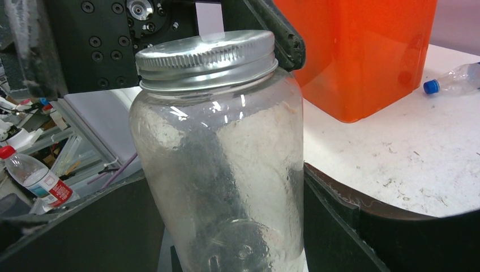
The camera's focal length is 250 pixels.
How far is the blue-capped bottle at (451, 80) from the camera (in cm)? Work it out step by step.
True size ≈ 5.5 cm
Edge pixels: (450, 70), (454, 94)
Size in pixels = sqrt((454 - 450)^2 + (94 - 70)^2) = 24 px
Distance = focal length * true size / size in pixels = 250 * 5.5 / 24 = 57.3 cm
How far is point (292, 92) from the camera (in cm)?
9.1
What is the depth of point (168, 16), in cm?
15.7
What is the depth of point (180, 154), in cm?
8.1
